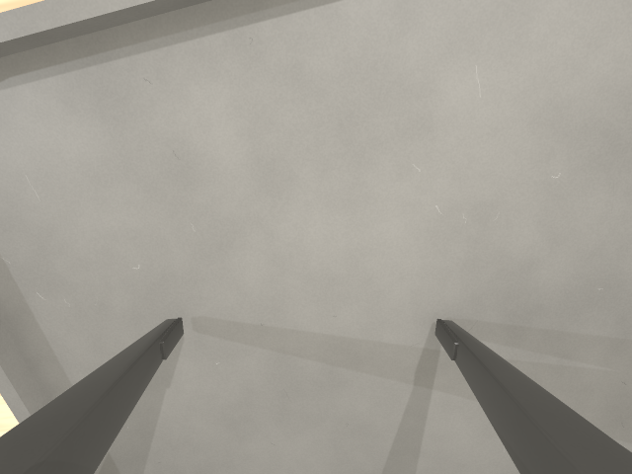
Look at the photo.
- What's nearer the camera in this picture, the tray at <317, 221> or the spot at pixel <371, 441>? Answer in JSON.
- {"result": "tray at <317, 221>"}
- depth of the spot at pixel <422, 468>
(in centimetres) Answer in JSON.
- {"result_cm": 15.7}
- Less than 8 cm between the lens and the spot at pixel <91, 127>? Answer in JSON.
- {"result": false}
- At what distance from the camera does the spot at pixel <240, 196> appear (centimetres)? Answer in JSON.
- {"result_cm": 11.7}
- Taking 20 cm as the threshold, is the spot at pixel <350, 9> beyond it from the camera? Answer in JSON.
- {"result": false}
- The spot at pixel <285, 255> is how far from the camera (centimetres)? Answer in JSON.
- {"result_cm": 12.4}
